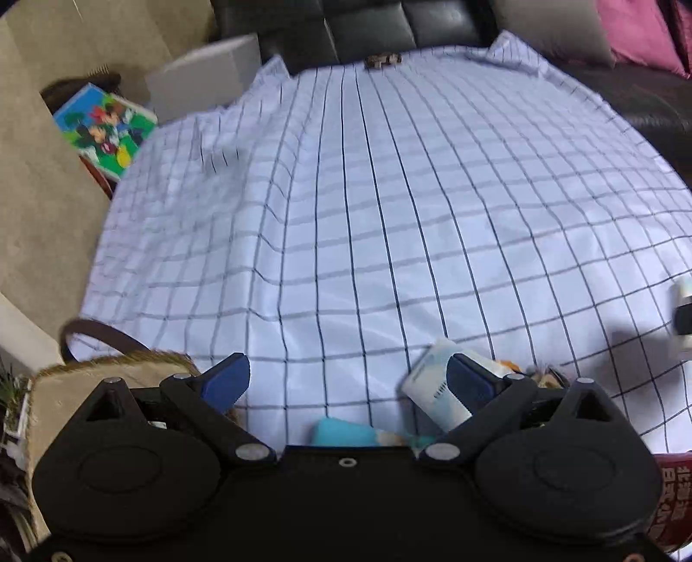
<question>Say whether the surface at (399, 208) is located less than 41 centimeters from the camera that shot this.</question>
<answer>yes</answer>
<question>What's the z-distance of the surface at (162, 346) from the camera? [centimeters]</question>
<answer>25.5 centimeters</answer>
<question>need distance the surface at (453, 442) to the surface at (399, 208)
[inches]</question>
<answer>10.8 inches</answer>
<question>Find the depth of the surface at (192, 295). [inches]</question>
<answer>11.2 inches</answer>
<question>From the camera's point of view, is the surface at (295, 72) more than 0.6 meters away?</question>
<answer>yes</answer>
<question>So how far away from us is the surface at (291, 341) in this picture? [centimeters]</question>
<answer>26.3 centimeters</answer>
